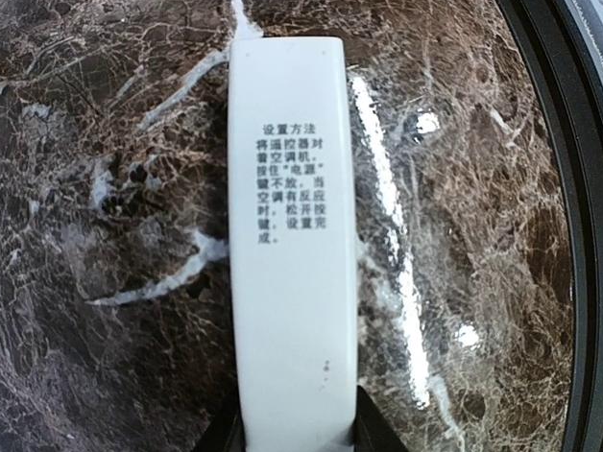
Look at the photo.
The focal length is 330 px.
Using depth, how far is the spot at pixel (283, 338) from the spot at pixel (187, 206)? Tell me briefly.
Estimated: 5.0 cm.
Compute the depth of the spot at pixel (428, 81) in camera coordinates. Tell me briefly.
10.2 cm from the camera.
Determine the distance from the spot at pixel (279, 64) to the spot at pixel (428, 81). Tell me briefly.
Straight line: 5.8 cm.
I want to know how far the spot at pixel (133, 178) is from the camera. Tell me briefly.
About 9.4 cm.
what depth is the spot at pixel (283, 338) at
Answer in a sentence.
The camera is 7.2 cm from the spot at pixel (283, 338).
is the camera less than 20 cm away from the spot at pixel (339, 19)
Yep
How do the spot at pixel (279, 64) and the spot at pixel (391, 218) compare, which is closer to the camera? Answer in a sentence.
It's the spot at pixel (279, 64).
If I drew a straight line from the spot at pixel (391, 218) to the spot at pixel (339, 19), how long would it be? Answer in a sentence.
The distance is about 7.2 cm.
